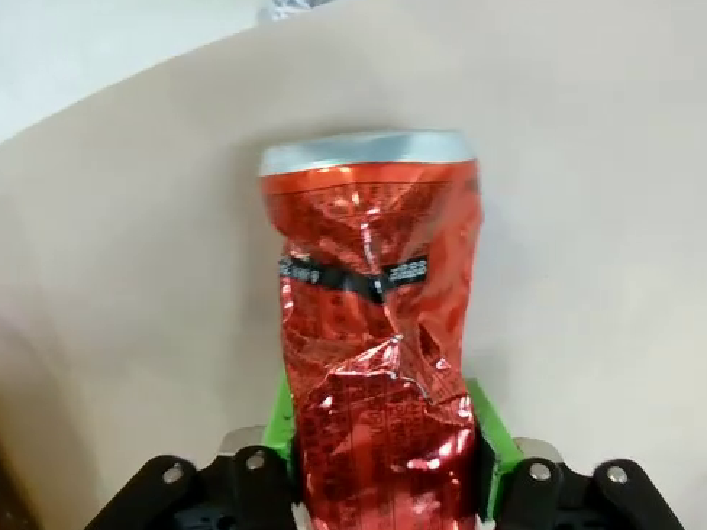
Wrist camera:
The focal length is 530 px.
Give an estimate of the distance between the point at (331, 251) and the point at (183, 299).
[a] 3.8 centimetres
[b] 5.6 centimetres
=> b
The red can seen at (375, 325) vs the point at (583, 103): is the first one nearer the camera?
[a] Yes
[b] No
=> a
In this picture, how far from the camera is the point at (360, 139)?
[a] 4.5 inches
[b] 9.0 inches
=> a
